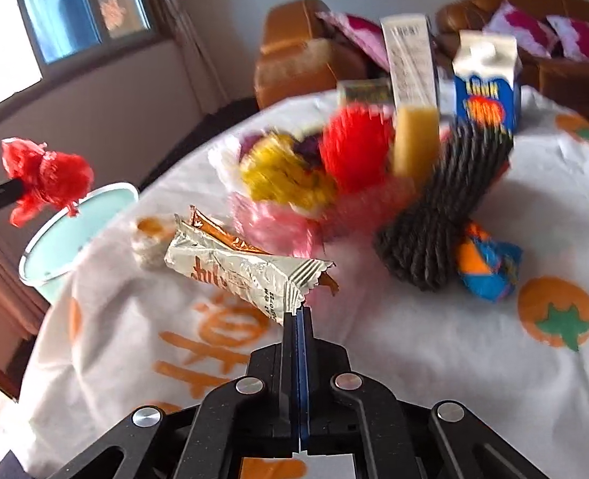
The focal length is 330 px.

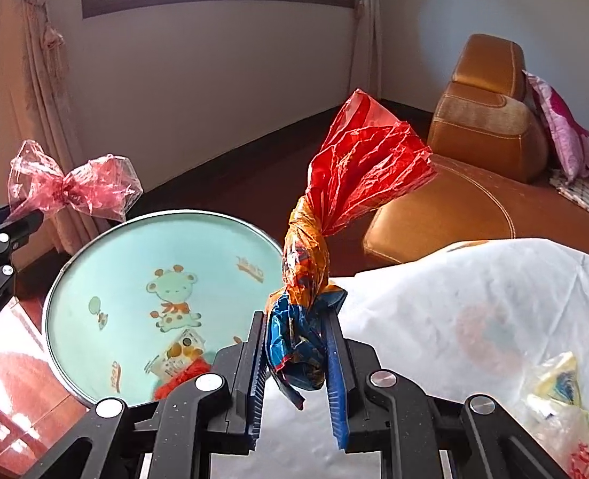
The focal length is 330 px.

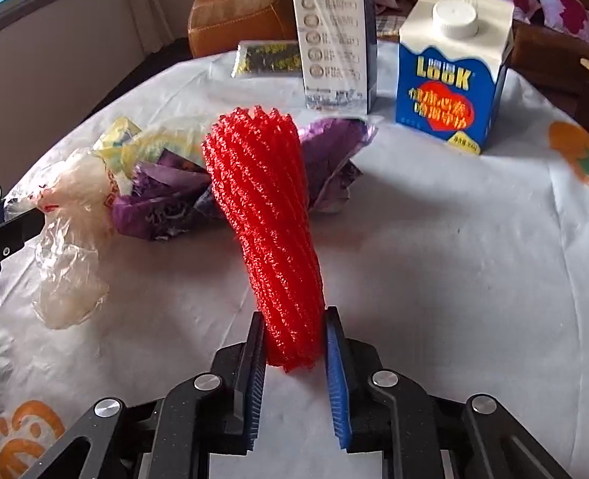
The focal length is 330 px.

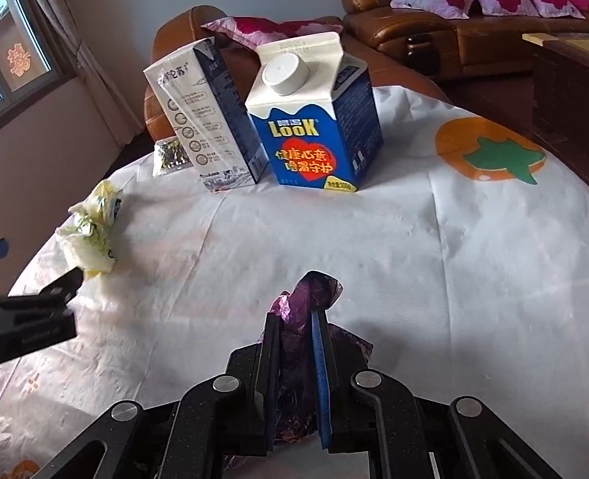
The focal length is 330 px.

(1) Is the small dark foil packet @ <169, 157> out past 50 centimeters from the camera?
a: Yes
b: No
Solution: b
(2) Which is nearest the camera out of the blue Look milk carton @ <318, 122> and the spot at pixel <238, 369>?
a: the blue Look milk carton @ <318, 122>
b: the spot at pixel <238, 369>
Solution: b
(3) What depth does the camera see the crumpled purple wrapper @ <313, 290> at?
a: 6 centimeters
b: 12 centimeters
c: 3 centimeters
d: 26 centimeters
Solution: b
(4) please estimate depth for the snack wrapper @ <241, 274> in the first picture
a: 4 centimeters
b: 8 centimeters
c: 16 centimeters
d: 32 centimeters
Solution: c
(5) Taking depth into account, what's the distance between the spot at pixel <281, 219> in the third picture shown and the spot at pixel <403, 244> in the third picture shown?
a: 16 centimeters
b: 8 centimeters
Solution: b
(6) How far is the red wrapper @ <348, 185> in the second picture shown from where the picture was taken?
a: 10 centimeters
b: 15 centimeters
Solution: b
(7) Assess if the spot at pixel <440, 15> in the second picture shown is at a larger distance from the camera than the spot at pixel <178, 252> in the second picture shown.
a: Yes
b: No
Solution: a
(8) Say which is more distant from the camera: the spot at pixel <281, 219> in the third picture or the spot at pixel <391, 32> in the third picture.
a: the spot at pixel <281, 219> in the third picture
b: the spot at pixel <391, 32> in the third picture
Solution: b
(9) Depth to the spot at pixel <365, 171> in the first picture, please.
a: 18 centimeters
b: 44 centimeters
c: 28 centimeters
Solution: a
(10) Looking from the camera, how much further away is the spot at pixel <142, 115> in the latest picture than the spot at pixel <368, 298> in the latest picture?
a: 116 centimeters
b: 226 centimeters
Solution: b
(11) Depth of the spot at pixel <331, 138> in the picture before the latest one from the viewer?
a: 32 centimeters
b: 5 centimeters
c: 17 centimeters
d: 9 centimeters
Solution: c
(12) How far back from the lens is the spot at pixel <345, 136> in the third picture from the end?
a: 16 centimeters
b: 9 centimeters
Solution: a
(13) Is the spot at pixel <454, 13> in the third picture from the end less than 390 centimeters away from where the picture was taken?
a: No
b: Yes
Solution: b
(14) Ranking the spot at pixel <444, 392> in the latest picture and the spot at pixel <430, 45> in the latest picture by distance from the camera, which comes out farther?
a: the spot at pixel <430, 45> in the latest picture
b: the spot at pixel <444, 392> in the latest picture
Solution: a
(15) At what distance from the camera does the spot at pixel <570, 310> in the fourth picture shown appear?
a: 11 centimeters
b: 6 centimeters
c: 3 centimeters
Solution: a
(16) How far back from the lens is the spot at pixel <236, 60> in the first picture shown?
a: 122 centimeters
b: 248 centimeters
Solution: b
